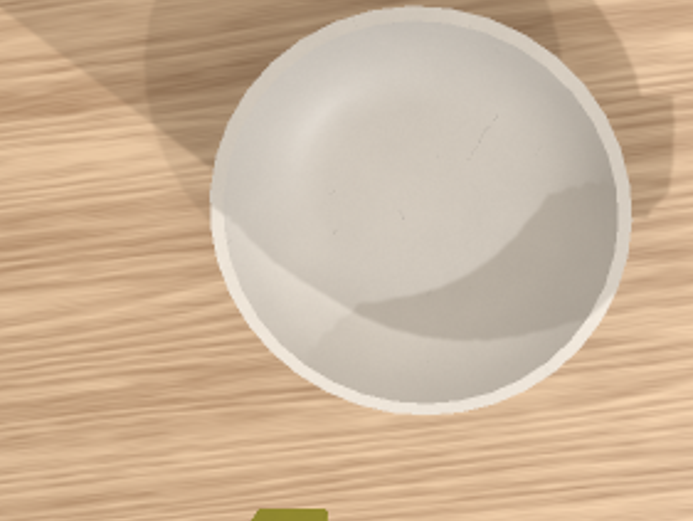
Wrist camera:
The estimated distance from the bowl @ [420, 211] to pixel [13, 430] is 5.0 inches.
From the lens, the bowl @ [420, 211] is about 8.3 inches away.
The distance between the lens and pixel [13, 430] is 9.9 inches.
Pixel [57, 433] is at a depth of 9.8 inches.
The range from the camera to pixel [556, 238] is 8.1 inches.
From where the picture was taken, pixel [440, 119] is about 8.0 inches away.
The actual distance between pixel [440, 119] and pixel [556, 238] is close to 1.5 inches.
